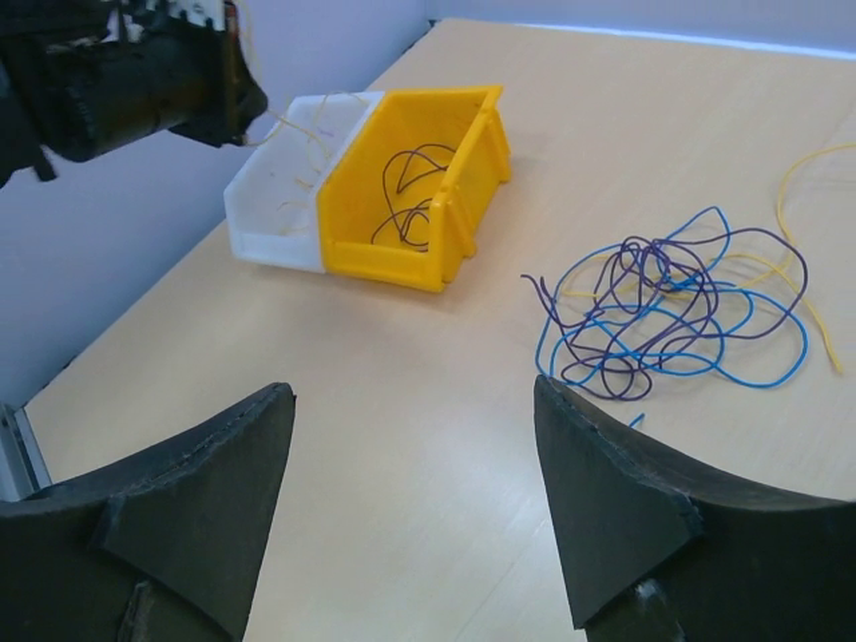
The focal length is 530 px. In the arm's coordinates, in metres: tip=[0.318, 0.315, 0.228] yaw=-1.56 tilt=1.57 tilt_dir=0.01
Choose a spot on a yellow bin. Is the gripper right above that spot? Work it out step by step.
Yellow bin: at (405, 197)
Going straight down, the gripper lands at: (547, 574)
Gap right in the image ≈ -0.079 m
Gap up in the image ≈ 0.342 m
Image right, in the arm's axes = (cos(yaw), sin(yaw)) = (cos(-1.56), sin(-1.56)) = (0.011, -1.000)
Image up, in the arm's axes = (-sin(yaw), cos(yaw)) = (1.000, 0.011)
Move = gap right × image right + gap up × image up = -0.079 × (0.011, -1.000) + 0.342 × (1.000, 0.011) = (0.341, 0.083) m
Target = tip + move = (0.318, 0.315) + (0.341, 0.083) = (0.659, 0.398) m
Distance to move = √(0.341² + 0.083²) = 0.351 m
Lined up (within 0.02 m)? 0.351 ≥ 0.02, so no
